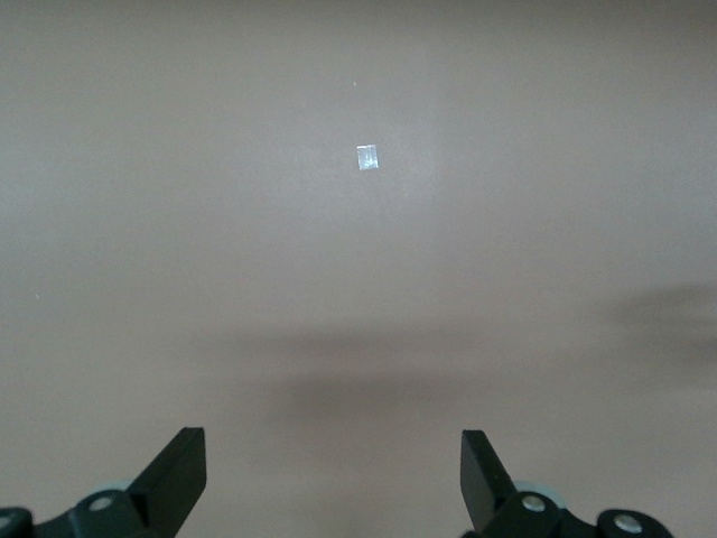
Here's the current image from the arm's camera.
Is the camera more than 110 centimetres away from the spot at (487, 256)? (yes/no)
No.

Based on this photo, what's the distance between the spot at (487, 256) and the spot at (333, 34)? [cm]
Best guess: 34.1 centimetres.

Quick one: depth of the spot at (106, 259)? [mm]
The depth is 570 millimetres.

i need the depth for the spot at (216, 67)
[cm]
It's roughly 54.0 centimetres from the lens.

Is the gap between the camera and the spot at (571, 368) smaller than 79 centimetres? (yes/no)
Yes.

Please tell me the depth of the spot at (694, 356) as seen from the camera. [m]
Looks like 0.584 metres.

